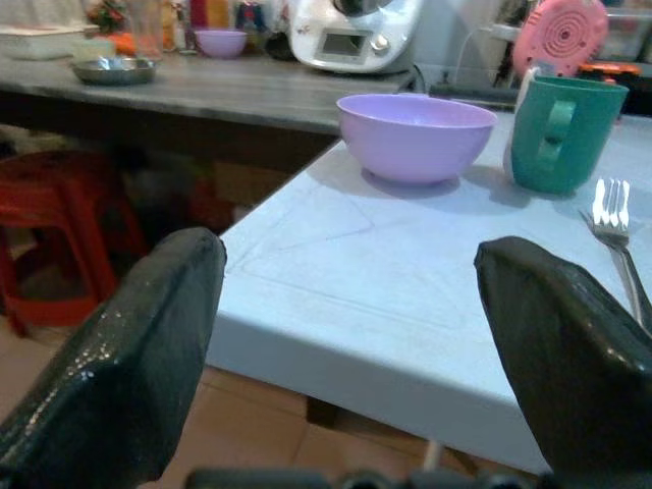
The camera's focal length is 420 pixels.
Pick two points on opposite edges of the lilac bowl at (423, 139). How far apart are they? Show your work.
True span ≈ 12.2 cm
Endpoints: (341, 134), (485, 144)
Span in pixels = √((485 - 341)² + (144 - 134)²) = 144 px
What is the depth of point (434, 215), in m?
0.314
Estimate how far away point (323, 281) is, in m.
0.230
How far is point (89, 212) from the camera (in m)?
0.994
